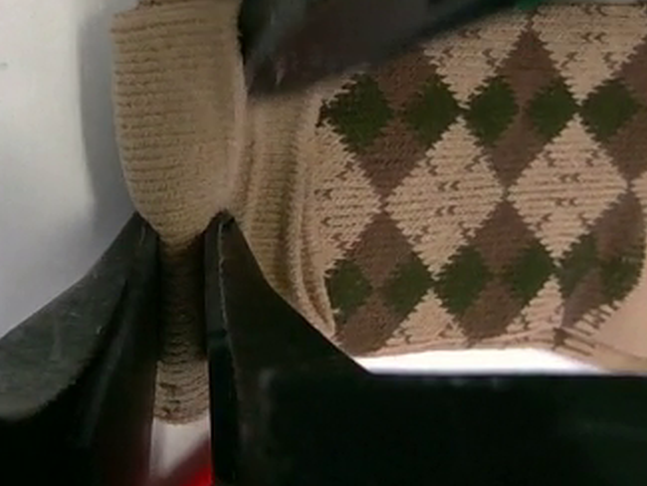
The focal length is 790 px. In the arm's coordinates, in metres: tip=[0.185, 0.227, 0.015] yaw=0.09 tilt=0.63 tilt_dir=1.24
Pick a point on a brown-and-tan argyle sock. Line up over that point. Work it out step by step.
Brown-and-tan argyle sock: pixel (590, 182)
Spot straight below the gripper: (171, 210)
Error right in the image ≈ 0.093 m
Error up in the image ≈ 0.000 m
Image right, in the arm's axes = (cos(yaw), sin(yaw)) = (cos(0.09), sin(0.09)) = (0.996, 0.090)
Image up, in the arm's axes = (-sin(yaw), cos(yaw)) = (-0.090, 0.996)
Move = error right · image right + error up · image up = 0.093 · (0.996, 0.090) + 0.000 · (-0.090, 0.996) = (0.093, 0.008) m
Target = tip + move = (0.185, 0.227) + (0.093, 0.008) = (0.278, 0.235) m
Distance to move = √(0.093² + 0.008²) = 0.093 m
Lined up before the move (within 0.02 m)? 0.093 ≥ 0.02, so no
